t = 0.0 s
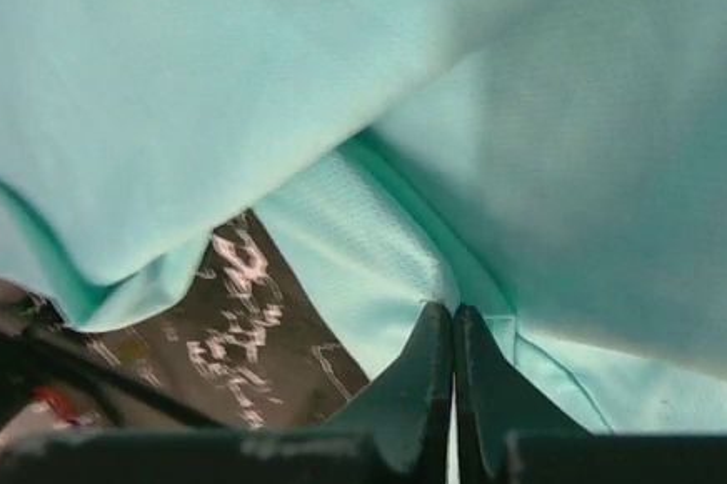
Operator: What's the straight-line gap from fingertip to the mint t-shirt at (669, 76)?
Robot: 0.072 meters
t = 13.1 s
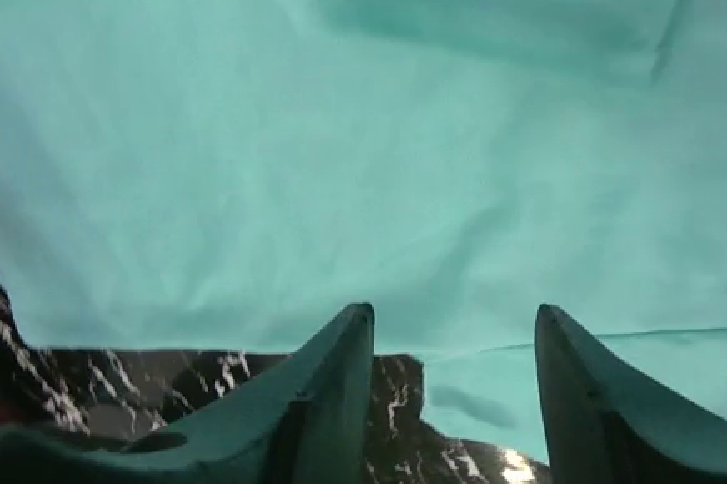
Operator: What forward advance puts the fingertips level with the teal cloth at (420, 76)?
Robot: 0.116 meters
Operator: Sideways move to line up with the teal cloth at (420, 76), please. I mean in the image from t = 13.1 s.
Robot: 0.012 meters left
